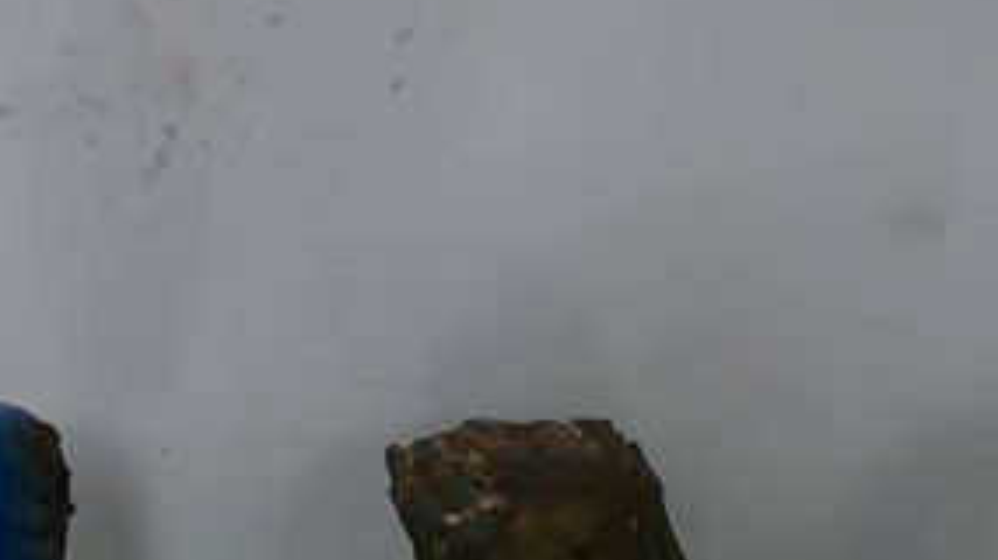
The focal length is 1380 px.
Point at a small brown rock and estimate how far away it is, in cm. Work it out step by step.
Pixel: (541, 533)
Opposite edges: (407, 537), (674, 537)
Size in pixels = 674 - 407 = 267 px
Physical size ≈ 2.2 cm
Depth = focal length × physical size / size in pixels = 1380 × 2.2 / 267 = 11.4 cm
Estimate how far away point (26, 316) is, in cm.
12.1
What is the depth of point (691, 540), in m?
0.127
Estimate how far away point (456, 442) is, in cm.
11.6
